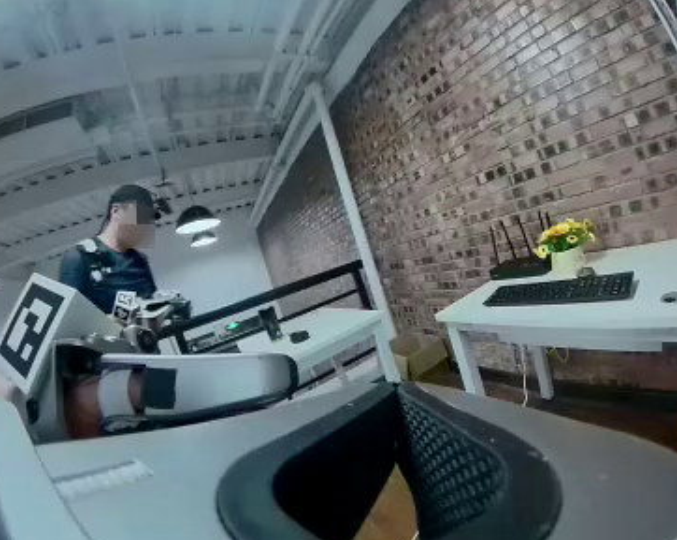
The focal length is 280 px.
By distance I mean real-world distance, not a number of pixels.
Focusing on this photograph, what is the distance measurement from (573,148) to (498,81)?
0.466m

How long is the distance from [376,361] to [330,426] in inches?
87.97

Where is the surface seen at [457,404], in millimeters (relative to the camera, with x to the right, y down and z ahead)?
(39, 47, 86)

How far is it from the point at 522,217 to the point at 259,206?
4.754m

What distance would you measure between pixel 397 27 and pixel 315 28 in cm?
57.4

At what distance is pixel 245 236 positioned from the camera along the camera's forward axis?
211.72 inches

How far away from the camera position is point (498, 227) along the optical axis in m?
1.225

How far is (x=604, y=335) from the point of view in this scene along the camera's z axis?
0.442 m

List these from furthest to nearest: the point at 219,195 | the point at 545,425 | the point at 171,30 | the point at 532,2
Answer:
the point at 219,195, the point at 171,30, the point at 532,2, the point at 545,425

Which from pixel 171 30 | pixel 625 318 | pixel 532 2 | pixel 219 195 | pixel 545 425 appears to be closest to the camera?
pixel 545 425

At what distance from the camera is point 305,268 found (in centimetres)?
413.4

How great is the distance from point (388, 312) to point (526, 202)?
142.9 cm

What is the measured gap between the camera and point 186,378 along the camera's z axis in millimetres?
132

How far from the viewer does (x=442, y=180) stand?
1.461 meters

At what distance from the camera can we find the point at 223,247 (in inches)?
203.45

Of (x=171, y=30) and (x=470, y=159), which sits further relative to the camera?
(x=171, y=30)

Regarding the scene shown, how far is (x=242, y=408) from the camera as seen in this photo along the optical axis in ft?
0.445

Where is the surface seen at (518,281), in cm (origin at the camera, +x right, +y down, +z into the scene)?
(67.1, 5.2, 91.8)

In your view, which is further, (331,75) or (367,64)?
(331,75)

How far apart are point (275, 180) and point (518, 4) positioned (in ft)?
12.870

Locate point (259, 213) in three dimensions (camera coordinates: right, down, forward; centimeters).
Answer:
(-154.1, -105.5, 537.2)

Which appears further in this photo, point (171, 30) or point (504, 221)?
point (171, 30)

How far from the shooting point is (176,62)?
64.52 inches
